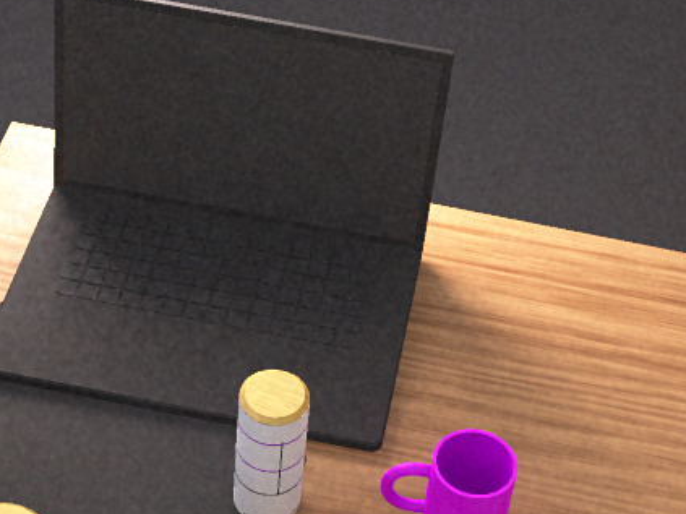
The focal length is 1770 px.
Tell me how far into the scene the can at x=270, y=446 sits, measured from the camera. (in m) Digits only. 1.3
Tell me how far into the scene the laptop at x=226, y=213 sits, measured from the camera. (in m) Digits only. 1.6
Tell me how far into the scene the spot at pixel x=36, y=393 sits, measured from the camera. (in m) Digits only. 1.5
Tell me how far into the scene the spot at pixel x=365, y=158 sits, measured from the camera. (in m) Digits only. 1.6
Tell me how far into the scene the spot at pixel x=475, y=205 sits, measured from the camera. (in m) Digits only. 2.9
